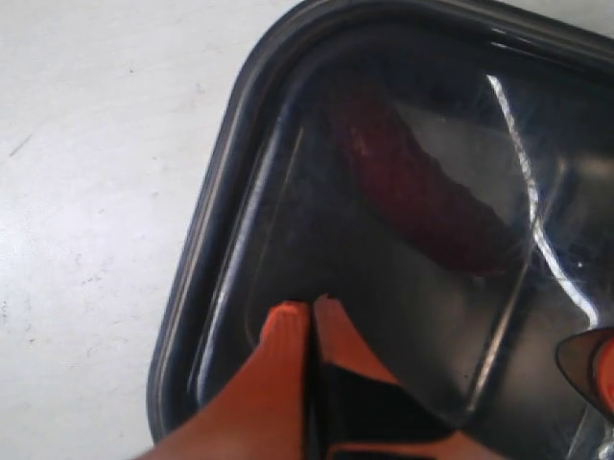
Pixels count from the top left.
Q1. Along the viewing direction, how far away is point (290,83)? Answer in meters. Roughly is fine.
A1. 0.17

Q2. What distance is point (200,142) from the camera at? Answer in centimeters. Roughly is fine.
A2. 18

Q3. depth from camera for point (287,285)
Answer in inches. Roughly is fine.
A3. 7

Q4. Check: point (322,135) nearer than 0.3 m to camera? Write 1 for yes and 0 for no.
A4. 1

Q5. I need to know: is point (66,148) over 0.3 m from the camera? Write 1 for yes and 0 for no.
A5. 0

